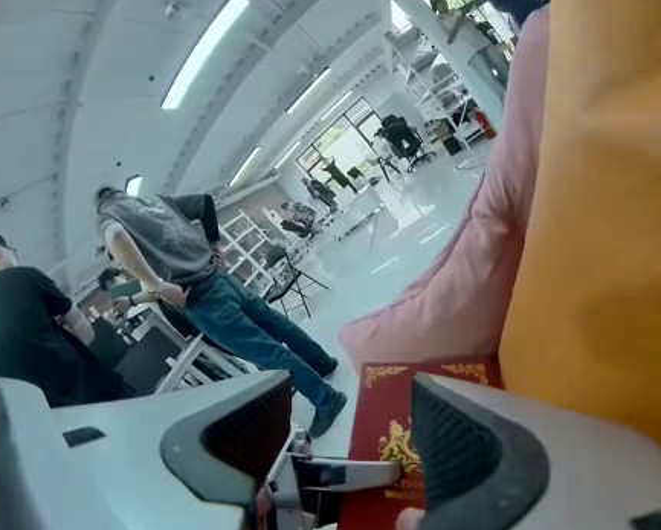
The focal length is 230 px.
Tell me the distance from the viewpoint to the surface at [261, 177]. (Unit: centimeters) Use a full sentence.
The surface at [261, 177] lies at roughly 492.6 cm from the camera.

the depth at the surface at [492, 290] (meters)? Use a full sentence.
Relative to the camera, the surface at [492, 290] sits at a depth of 0.287 m.

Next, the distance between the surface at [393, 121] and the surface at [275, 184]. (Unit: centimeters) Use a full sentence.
The surface at [393, 121] and the surface at [275, 184] are 266.1 cm apart.

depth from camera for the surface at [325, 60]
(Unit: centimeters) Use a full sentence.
The camera is separated from the surface at [325, 60] by 333.8 cm.

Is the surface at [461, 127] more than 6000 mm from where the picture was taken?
no

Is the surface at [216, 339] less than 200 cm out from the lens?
yes

